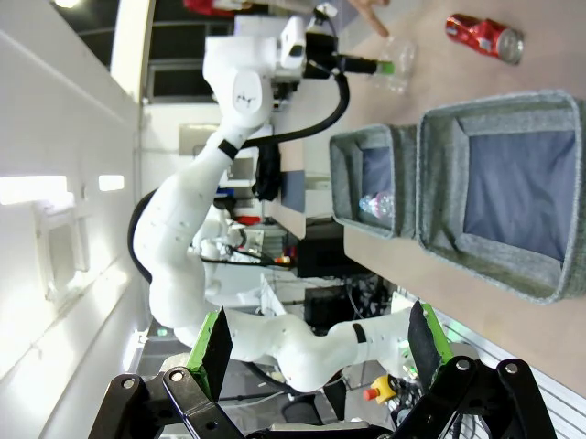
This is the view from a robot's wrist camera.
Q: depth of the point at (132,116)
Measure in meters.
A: Approx. 4.617 m.
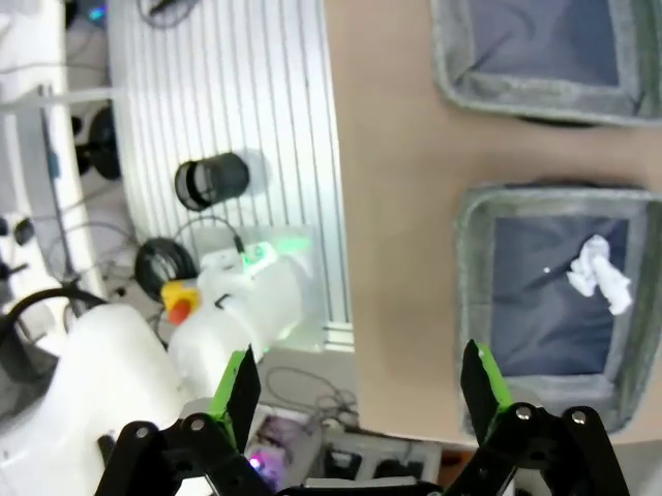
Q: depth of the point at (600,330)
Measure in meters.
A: Approx. 0.359 m.
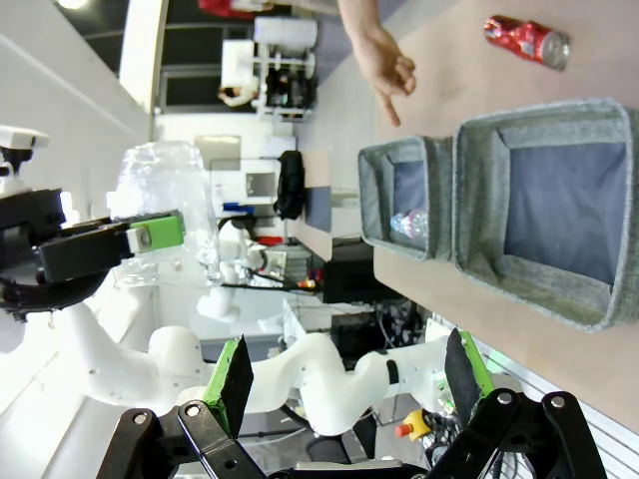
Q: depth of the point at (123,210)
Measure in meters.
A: Approx. 0.250 m.
